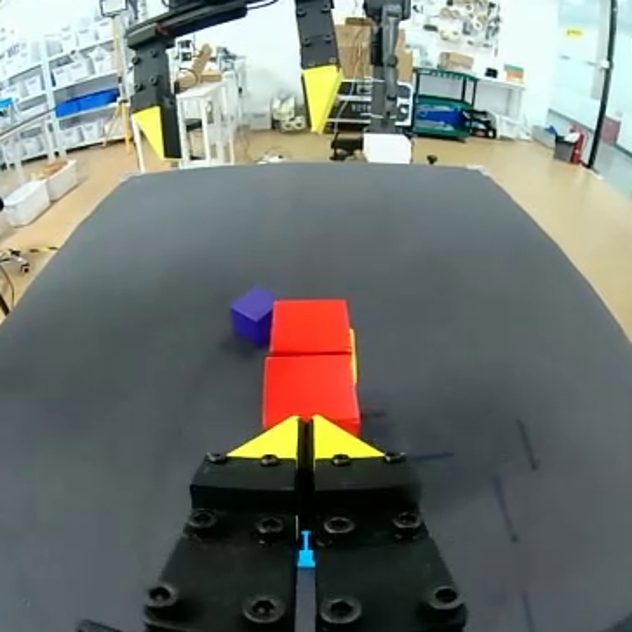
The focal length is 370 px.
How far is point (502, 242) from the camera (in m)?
0.424
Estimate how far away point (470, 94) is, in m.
3.643
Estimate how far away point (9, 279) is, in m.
1.599
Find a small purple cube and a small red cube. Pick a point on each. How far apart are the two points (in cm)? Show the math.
Small purple cube: pixel (251, 312), depth ≈ 28.1 cm
Small red cube: pixel (310, 385), depth ≈ 12.1 cm
Offset across the image ≈ 5.1 cm
Depth offset = 28.1 - 12.1 = 16.0 cm
Straight-line distance = √(offset across the image² + depth offset²) = √(5.1² + 16.0²) = 16.8 cm
